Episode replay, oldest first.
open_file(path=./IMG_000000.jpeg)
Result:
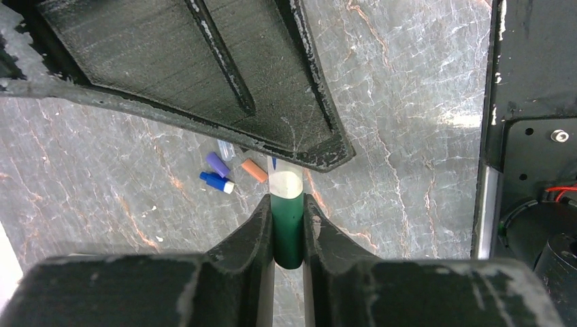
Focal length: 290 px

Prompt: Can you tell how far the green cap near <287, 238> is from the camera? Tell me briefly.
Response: 11.8 cm or so.

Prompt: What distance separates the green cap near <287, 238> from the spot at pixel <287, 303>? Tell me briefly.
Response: Somewhere around 29.9 cm.

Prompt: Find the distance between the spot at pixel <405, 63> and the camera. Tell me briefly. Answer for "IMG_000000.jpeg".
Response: Maybe 26.0 cm.

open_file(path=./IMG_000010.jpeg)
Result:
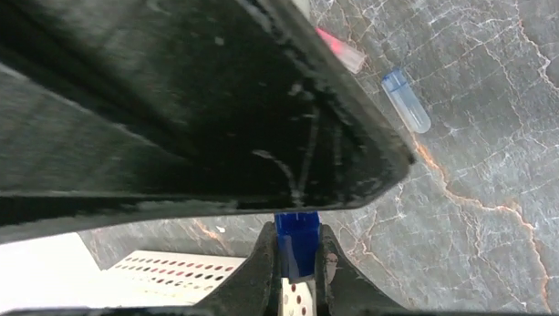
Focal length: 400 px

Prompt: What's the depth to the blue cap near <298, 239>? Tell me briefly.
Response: Depth: 11.7 cm.

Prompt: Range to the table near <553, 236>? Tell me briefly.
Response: I'd say 23.6 cm.

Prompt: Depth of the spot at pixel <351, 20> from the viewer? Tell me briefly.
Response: Depth: 24.9 cm.

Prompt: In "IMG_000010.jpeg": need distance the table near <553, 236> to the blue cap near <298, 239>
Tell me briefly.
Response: It's about 20.9 cm.

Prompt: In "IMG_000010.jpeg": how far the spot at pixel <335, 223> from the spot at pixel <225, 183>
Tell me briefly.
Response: I get 27.6 cm.

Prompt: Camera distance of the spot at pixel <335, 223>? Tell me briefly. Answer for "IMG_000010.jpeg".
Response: Roughly 33.0 cm.

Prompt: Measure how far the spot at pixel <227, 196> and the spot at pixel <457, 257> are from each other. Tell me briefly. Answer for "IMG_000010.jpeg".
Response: approx 26.6 cm

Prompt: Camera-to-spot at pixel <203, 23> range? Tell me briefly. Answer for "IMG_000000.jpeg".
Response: Depth: 7.6 cm.

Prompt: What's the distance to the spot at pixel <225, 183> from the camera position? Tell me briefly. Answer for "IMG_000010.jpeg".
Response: Roughly 6.4 cm from the viewpoint.

